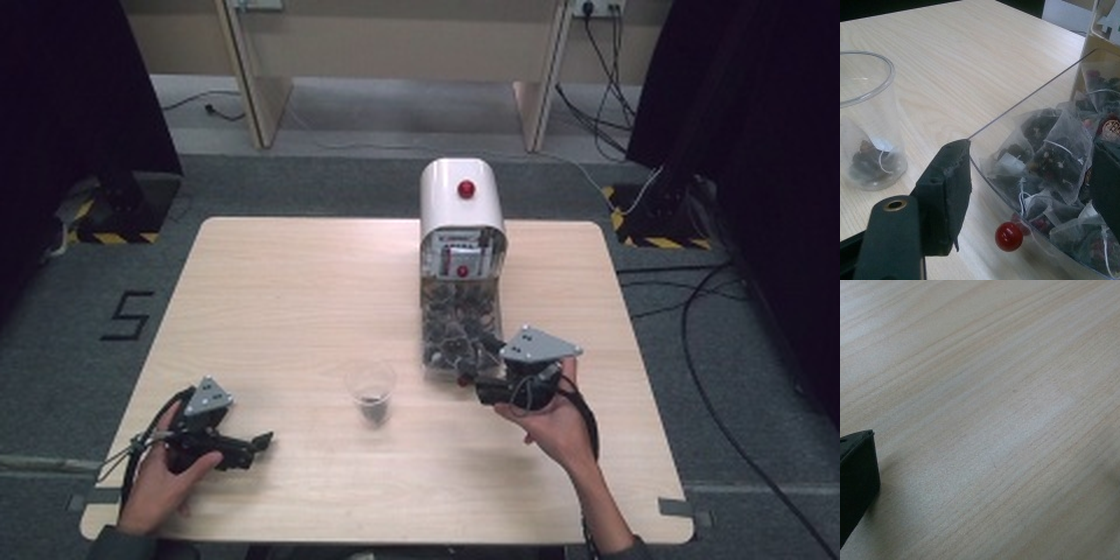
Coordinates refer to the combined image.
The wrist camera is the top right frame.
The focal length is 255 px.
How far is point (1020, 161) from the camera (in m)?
0.19
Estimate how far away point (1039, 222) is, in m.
0.15
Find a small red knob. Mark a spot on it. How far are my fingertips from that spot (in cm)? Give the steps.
Where the fingertips would meet: pixel (1027, 154), depth: about 11.2 cm
Small red knob: pixel (1008, 237), depth: about 15.4 cm
Ahead = object depth - fingertip depth = 15.4 - 11.2 = 4.2 cm
Right of the fingertips: about -0.8 cm
Down from the fingertips: about 5.3 cm
Total distance = sqrt(ahead^2 + right^2 + down^2) = sqrt(4.2^2 + (-0.8)^2 + 5.3^2) = 6.8 cm
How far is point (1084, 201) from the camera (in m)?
0.16
